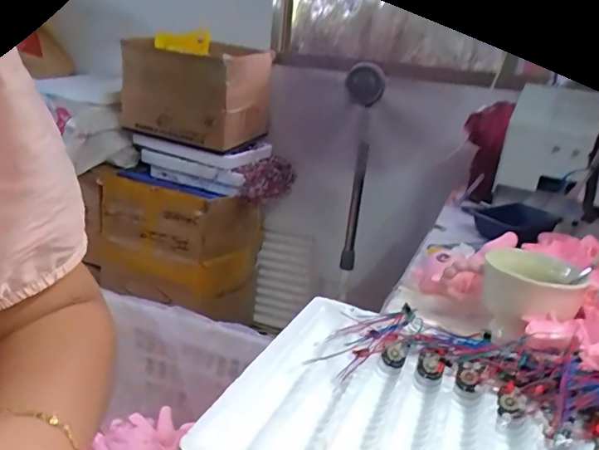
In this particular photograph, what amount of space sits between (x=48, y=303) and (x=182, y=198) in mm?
1112

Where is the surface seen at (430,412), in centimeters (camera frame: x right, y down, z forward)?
(9.8, 14.0, 38.0)

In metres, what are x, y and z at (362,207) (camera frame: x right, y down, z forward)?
(0.177, -0.050, 1.418)

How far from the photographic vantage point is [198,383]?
3.677 feet

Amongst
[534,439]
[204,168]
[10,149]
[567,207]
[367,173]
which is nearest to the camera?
[10,149]

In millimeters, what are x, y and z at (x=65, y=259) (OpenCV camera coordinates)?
(-131, 19, 285)

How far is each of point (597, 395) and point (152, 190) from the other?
1288 millimetres

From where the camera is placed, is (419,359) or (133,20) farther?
(133,20)

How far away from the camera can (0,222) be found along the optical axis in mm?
241

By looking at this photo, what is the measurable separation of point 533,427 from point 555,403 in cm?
2.9

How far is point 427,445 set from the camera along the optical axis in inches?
13.30

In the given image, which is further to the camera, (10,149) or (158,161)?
(158,161)

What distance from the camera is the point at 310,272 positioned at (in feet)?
5.73

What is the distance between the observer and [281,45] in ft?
5.00

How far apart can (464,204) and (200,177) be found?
2.428 feet

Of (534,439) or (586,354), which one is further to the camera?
(586,354)

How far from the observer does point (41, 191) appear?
0.804ft

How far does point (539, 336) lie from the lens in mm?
454

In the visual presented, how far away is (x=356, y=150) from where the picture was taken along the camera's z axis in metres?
1.33

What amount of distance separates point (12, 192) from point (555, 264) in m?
0.55

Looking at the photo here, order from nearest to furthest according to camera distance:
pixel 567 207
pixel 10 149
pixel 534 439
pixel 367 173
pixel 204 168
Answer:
1. pixel 10 149
2. pixel 534 439
3. pixel 567 207
4. pixel 367 173
5. pixel 204 168

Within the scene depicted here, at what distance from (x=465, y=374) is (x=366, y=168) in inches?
36.48

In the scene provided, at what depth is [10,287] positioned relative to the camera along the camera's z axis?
26.7 cm
